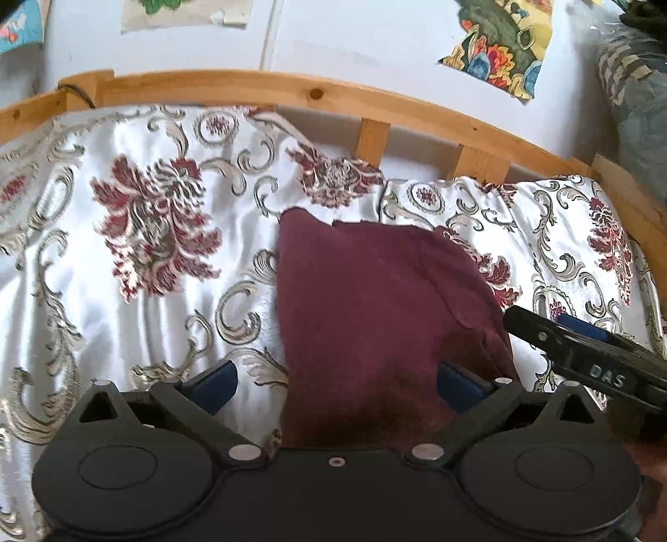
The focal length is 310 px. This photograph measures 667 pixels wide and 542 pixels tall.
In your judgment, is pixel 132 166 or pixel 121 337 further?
pixel 132 166

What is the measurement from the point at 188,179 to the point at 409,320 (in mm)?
278

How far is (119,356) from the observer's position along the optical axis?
0.190 meters

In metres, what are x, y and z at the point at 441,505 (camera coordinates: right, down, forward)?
(0.019, 0.039, 0.043)

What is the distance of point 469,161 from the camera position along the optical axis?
50.3cm

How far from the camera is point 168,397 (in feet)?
0.263

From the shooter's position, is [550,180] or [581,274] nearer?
[581,274]

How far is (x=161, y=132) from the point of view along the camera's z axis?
0.979ft

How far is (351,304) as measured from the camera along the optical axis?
241 millimetres

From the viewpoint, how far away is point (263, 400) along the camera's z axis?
21.7 cm

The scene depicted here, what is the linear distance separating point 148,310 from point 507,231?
1.486 feet

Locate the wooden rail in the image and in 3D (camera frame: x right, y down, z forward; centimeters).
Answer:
[316,94], at (-3.1, -29.8, 41.6)

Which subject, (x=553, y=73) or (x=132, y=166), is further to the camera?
(x=553, y=73)

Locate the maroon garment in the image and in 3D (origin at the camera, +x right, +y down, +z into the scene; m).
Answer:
[375, 300], at (0.031, 0.011, 0.249)

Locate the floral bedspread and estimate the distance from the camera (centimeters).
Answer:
(138, 292), 21.8 centimeters

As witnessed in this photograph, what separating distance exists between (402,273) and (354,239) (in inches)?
2.39

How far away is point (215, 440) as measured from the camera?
2.48 inches

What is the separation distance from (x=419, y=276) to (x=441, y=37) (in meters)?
0.476

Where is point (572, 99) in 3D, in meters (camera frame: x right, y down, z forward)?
(0.544, -0.434, 0.464)

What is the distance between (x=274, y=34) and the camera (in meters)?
0.390
